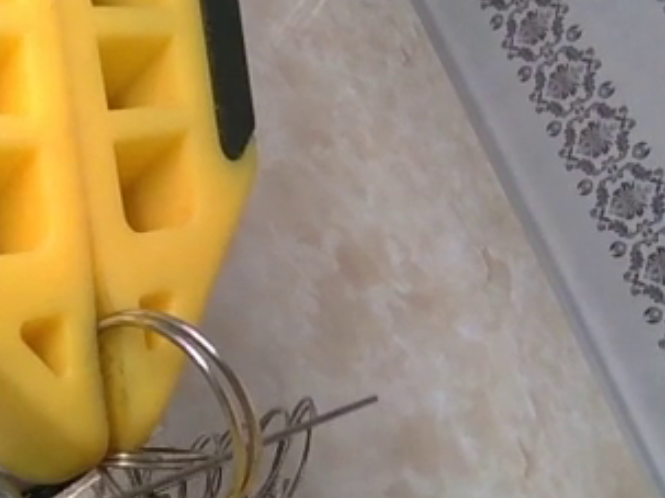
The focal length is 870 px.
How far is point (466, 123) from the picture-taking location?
2.638ft

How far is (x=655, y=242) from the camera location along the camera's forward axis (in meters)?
0.736

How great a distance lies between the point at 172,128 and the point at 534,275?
2.221ft

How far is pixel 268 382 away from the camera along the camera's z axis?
1.746 feet

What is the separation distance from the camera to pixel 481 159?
789 millimetres

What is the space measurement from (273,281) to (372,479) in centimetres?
13.9

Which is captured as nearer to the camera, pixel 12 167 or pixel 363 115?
pixel 12 167

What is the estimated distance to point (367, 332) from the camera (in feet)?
1.979

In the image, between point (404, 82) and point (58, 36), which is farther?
point (404, 82)

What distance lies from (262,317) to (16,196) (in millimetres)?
473

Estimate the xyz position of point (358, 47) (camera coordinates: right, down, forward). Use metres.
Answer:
(0.021, -0.176, 0.767)

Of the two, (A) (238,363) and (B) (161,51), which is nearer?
(B) (161,51)

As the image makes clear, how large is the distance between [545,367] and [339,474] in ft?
0.764

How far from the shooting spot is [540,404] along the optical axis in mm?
671

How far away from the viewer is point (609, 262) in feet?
2.505

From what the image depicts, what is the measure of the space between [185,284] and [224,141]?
0.058 ft

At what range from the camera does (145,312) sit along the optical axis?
0.089m

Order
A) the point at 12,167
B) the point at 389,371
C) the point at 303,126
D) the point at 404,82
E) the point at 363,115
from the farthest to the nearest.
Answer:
1. the point at 404,82
2. the point at 363,115
3. the point at 303,126
4. the point at 389,371
5. the point at 12,167

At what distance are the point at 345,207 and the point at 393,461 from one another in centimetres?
19.2

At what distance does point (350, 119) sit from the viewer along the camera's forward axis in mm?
710

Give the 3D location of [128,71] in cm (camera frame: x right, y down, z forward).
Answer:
(-2.3, -2.0, 9.6)

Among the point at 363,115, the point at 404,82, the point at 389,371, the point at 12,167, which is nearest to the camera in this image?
the point at 12,167

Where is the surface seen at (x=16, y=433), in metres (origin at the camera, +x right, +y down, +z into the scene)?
(-0.032, 0.019, 0.085)
